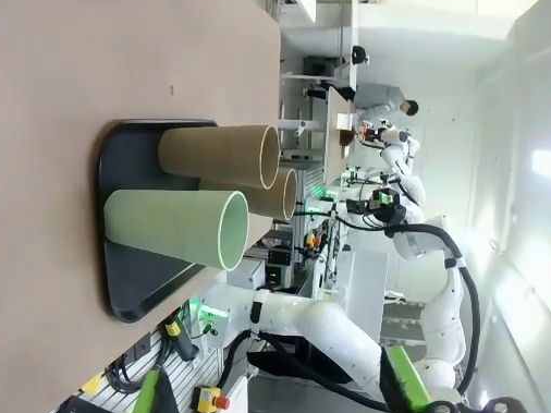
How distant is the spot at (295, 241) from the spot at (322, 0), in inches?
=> 110.4
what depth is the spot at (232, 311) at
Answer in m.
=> 1.010
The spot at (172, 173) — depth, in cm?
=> 58.3
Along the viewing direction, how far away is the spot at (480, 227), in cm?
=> 431.5
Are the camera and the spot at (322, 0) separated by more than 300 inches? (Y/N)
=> N
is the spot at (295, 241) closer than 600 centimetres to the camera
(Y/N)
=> Y
